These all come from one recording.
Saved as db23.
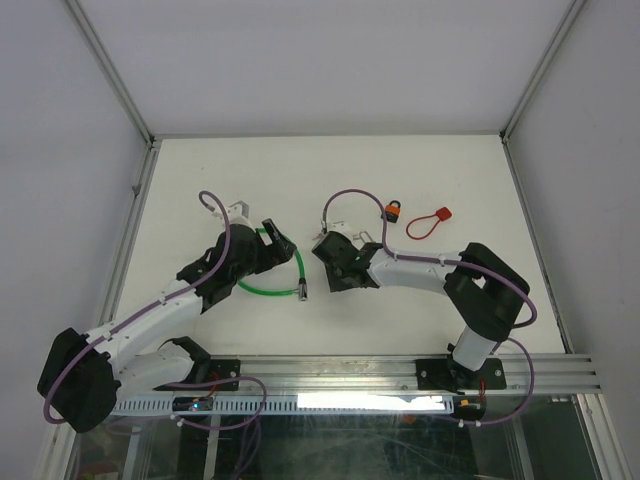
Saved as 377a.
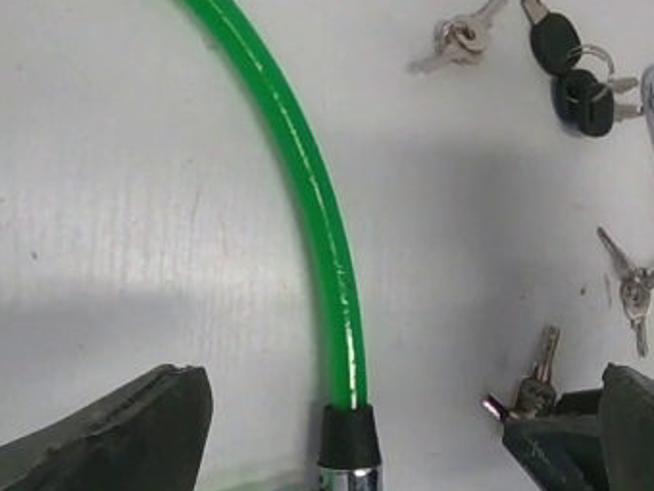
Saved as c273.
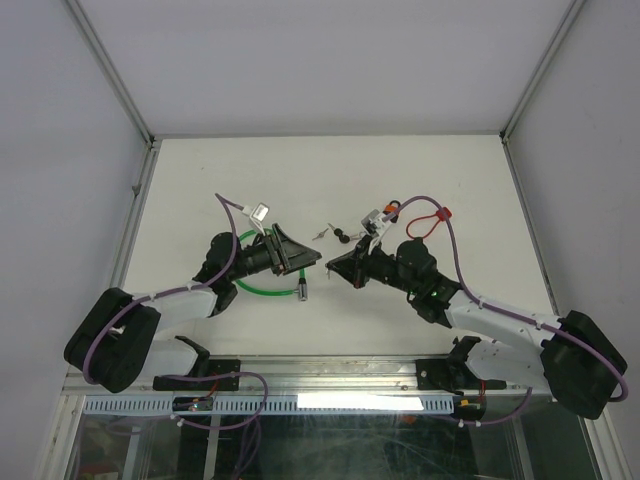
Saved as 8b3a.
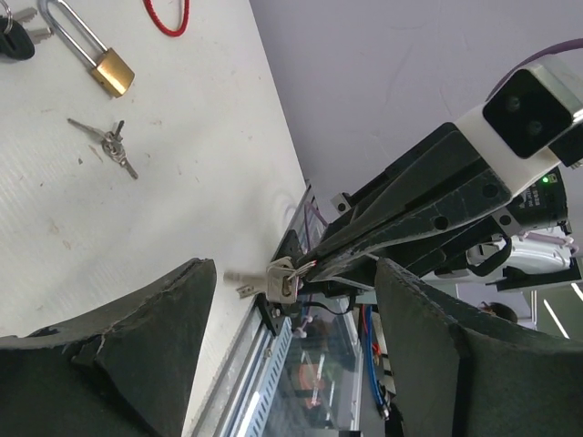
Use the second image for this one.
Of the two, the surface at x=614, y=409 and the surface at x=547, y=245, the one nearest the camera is the surface at x=614, y=409.
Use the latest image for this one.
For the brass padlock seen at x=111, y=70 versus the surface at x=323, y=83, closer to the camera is the brass padlock seen at x=111, y=70.
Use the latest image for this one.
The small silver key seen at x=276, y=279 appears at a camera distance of 18 cm.
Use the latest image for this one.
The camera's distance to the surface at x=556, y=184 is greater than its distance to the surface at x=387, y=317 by 12 cm.
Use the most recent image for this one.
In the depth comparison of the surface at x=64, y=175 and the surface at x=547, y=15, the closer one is the surface at x=64, y=175.
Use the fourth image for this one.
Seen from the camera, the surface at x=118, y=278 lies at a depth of 26 cm.
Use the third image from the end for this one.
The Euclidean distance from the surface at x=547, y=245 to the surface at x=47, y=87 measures 20 cm.
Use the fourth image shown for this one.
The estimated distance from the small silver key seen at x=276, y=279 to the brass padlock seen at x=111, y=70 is 22 cm.
